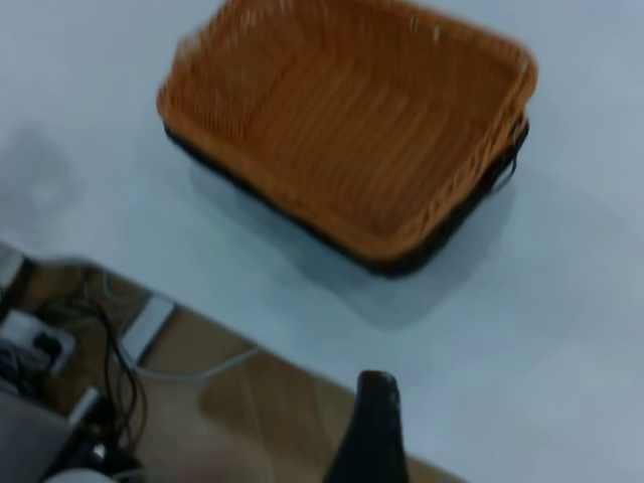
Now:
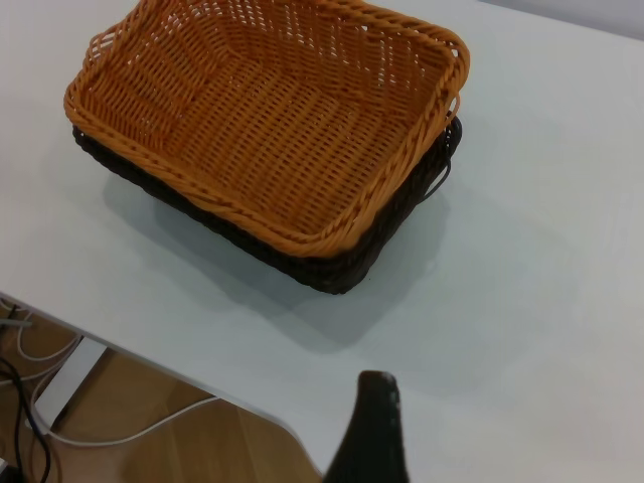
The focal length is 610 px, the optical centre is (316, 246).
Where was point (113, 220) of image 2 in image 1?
[199, 203]
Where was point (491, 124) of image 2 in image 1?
[558, 109]
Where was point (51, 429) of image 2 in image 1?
[136, 363]
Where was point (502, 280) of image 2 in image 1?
[559, 268]
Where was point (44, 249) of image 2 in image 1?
[141, 228]
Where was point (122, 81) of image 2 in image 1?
[207, 79]
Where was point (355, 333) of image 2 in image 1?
[417, 315]
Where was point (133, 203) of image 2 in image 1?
[216, 187]
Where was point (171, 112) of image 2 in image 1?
[250, 104]
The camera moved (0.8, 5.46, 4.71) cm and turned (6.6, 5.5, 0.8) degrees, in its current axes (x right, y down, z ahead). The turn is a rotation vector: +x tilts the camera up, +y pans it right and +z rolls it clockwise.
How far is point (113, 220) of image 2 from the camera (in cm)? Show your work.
Match in image 1: (199, 203)
Lens distortion: small
With the camera's turn undone = (199, 203) rotated by (-6.6, -5.5, -0.8) degrees = (137, 275)
Shift in y = 275 − 220 = 55 px
Pixels from centre = 275 − 246 = 29 px
Depth = (focal length × move down − pixels from centre × move ahead) ÷ shift = (610 × 5.46 − 29 × 4.71) ÷ 55 = (3330.6 − 136.59) ÷ 55 = 3194.01 ÷ 55 = 58.1 cm
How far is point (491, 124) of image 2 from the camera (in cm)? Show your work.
Match in image 1: (558, 109)
Lens distortion: small
With the camera's turn undone = (558, 109) rotated by (-6.6, -5.5, -0.8) degrees = (487, 182)
Shift in y = 182 − 124 = 58 px
Pixels from centre = 182 − 246 = -64 px
Depth = (focal length × move down − pixels from centre × move ahead) ÷ shift = (610 × 5.46 − (-64) × 4.71) ÷ 58 = (3330.6 − (-301.44)) ÷ 58 = 3632.04 ÷ 58 = 62.6 cm
